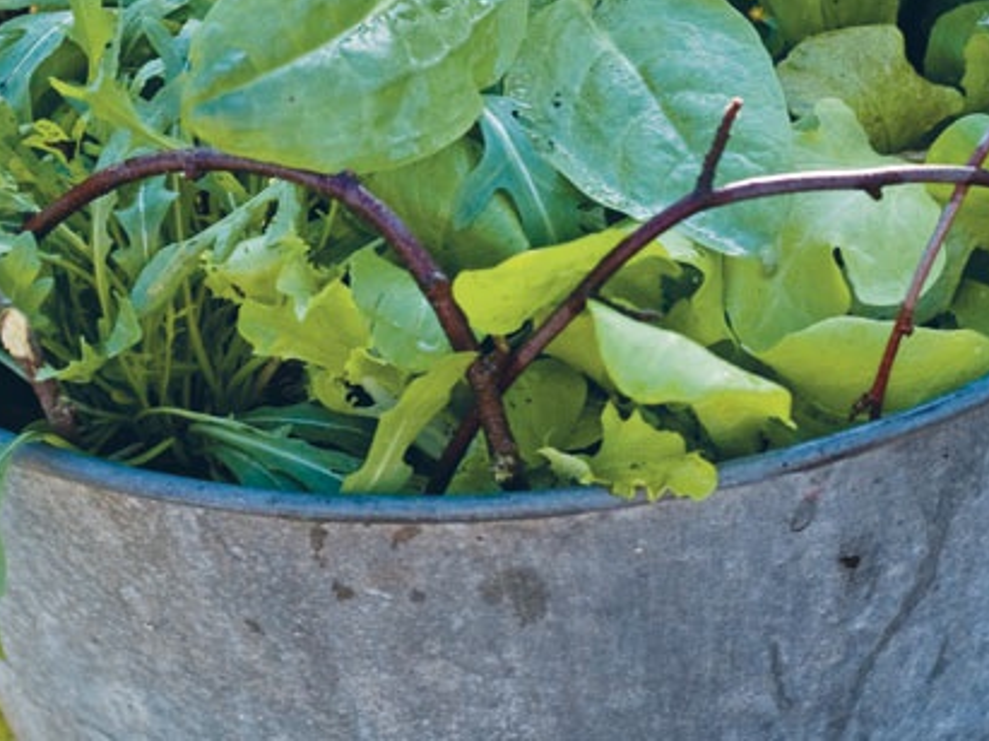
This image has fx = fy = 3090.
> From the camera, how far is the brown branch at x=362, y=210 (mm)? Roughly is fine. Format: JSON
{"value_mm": 865}
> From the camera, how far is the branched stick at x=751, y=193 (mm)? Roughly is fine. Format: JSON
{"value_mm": 853}
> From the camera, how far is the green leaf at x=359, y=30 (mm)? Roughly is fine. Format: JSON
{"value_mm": 898}
